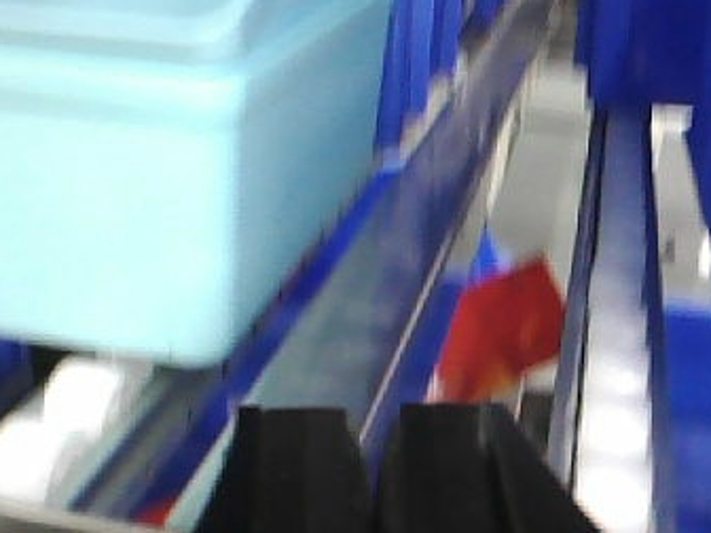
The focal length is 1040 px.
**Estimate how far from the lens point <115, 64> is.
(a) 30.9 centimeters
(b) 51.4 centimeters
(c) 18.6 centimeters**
a

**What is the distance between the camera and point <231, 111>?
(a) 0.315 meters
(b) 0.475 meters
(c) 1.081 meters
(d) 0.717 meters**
a

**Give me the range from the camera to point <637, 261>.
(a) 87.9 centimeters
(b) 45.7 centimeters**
b

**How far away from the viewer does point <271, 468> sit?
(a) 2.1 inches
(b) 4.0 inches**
b

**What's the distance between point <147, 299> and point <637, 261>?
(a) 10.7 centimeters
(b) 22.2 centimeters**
b

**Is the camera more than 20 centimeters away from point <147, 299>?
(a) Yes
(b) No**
a

